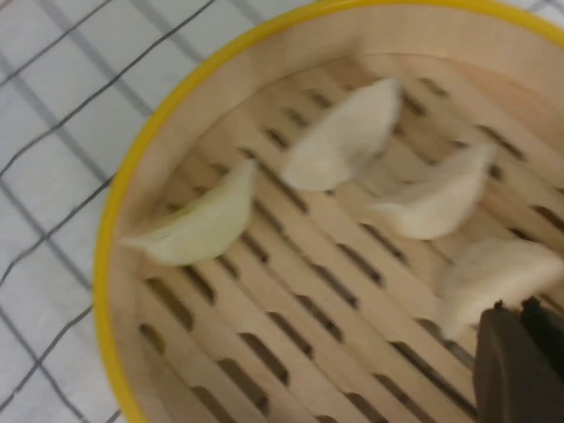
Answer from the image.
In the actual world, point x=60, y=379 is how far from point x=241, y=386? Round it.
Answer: Roughly 11 cm in a straight line.
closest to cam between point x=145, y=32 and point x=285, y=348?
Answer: It looks like point x=285, y=348 is nearer.
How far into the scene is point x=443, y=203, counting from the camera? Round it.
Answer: That's 22 cm.
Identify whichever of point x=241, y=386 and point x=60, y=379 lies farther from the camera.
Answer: Point x=60, y=379 is farther.
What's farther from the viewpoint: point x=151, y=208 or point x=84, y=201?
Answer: The more distant is point x=84, y=201.
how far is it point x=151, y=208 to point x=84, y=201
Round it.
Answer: Straight line: 7 cm.
